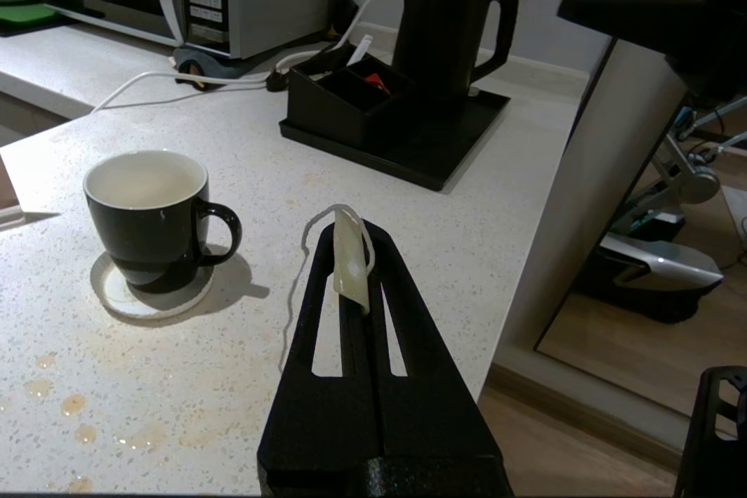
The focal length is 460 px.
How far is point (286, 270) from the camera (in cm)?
43.1
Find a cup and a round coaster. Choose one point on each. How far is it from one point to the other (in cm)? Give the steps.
Cup: pixel (147, 185), depth ≈ 37.8 cm
Round coaster: pixel (137, 304), depth ≈ 38.4 cm
Offset across the image ≈ 9.9 cm
Depth offset = 38.4 − 37.8 = 0.6 cm
Straight-line distance = √(offset across the image² + depth offset²) = √(9.9² + 0.6²) = 9.9 cm
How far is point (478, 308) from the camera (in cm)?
41.4
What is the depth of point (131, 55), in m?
0.836
